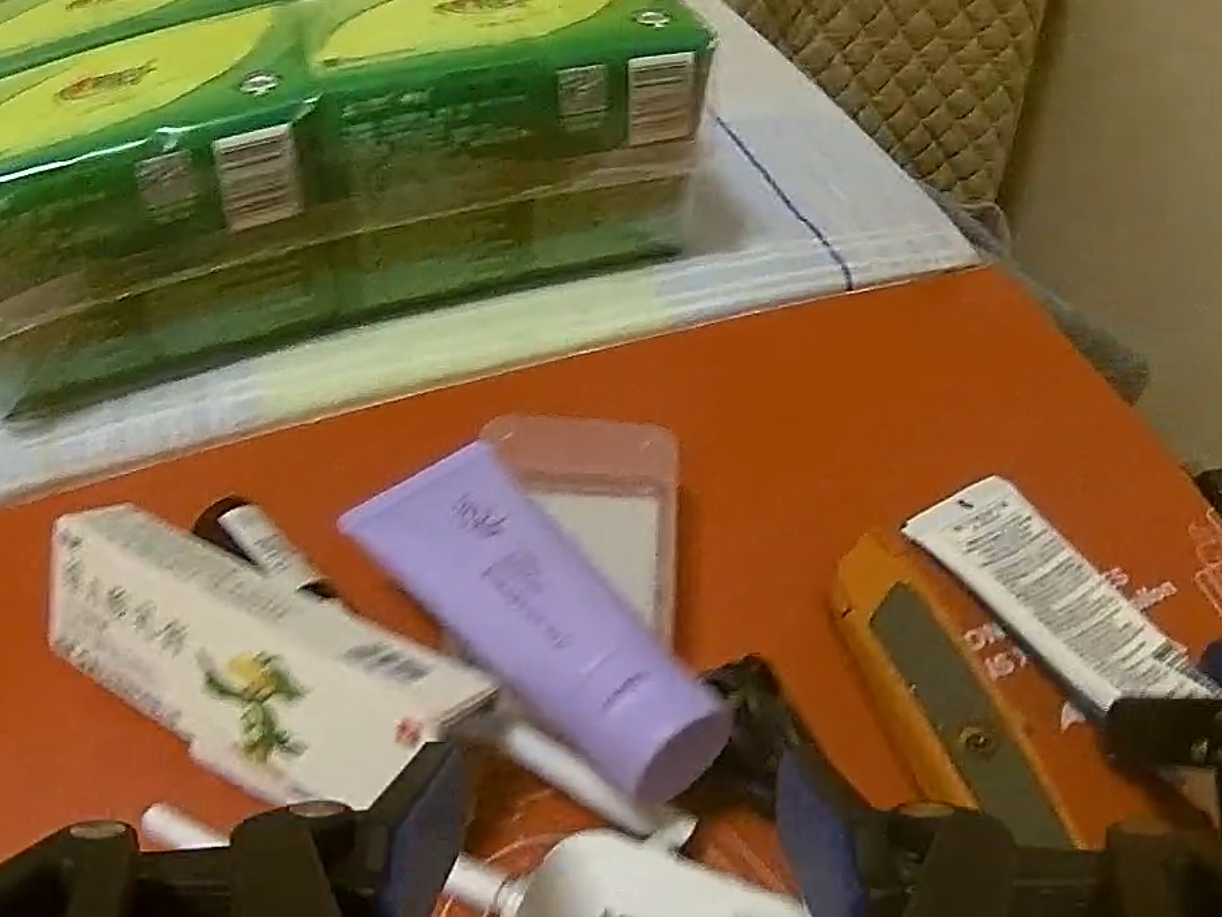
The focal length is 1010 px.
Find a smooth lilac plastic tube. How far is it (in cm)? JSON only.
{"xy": [536, 616], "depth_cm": 21.8}
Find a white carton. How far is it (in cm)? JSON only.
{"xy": [327, 700], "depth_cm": 20.7}
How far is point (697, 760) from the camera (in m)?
0.21
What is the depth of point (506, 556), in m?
0.23
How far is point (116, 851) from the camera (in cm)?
8.5
